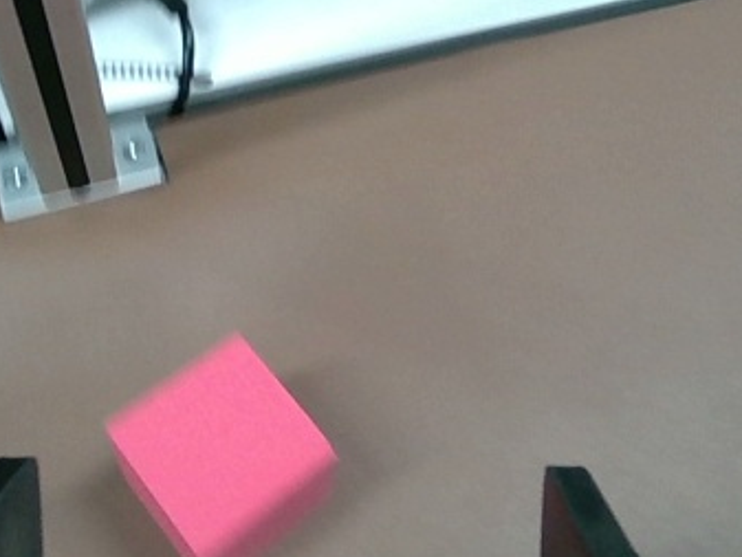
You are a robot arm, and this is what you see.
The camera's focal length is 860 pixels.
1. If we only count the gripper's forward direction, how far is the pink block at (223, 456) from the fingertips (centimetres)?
13.7
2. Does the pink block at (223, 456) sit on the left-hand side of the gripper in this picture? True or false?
true
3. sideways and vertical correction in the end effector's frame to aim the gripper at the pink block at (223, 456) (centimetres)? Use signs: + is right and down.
(-3.4, 4.7)
